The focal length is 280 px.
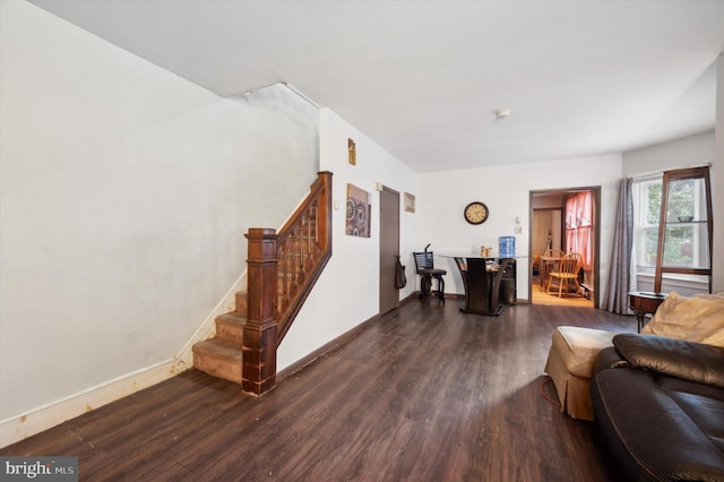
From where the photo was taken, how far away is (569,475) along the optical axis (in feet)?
4.70

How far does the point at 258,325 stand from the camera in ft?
7.22

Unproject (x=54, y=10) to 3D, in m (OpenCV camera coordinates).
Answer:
(-1.92, -1.44, 1.75)

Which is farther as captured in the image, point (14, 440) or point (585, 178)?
point (585, 178)

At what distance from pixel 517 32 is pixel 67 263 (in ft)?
11.3

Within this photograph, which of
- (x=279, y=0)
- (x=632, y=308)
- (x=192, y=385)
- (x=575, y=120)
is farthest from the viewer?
(x=575, y=120)

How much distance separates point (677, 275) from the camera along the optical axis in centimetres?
401

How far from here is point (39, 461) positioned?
60.9 inches

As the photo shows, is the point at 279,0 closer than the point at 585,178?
Yes

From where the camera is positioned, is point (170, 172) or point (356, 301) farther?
point (356, 301)

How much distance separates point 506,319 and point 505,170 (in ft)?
9.64

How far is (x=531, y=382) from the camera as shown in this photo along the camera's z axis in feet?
7.82

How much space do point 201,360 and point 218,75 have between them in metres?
2.58

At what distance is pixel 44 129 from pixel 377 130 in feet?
10.1

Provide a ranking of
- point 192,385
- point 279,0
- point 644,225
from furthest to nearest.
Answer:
point 644,225 → point 192,385 → point 279,0

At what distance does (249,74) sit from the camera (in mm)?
2469

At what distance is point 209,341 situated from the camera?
9.16 feet

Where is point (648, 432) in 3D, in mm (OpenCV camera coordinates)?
(1097, 733, 1076)

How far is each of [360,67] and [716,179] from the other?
2870 millimetres

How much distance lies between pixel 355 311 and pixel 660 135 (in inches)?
191

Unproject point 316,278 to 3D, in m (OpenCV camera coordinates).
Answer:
(-0.47, 0.39, 2.88)

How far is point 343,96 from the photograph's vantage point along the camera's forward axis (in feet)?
9.43

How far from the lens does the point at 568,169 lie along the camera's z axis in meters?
5.13
